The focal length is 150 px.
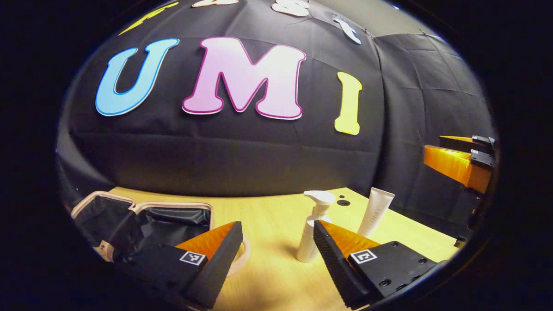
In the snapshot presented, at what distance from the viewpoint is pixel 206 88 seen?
0.352 meters

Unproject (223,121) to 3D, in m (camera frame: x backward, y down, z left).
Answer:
(-0.407, -0.113, 0.154)

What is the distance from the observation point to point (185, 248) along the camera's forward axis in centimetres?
7.0

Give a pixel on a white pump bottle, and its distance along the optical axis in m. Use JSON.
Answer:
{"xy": [308, 232], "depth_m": 0.206}

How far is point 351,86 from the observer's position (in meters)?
0.514

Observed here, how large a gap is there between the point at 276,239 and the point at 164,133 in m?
0.461

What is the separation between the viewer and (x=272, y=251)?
0.277 metres

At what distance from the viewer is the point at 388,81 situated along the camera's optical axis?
56.9 centimetres

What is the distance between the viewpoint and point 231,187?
49.8cm

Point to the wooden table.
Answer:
(267,273)

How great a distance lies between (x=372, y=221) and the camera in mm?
259

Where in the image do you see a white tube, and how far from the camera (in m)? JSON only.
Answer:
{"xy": [376, 211], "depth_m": 0.254}

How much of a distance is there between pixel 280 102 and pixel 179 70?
34.5 centimetres

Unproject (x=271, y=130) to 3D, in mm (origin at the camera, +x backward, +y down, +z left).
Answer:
(-463, -90, 17)

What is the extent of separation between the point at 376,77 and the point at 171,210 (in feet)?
3.488

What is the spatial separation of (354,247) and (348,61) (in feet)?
2.436

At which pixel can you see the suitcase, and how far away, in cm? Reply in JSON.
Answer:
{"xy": [173, 207], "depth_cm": 30.6}

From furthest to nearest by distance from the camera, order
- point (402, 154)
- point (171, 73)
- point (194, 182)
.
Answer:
point (402, 154), point (194, 182), point (171, 73)

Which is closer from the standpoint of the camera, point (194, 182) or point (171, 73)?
point (171, 73)

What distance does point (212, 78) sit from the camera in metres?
0.349

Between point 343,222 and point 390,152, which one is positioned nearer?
point 343,222
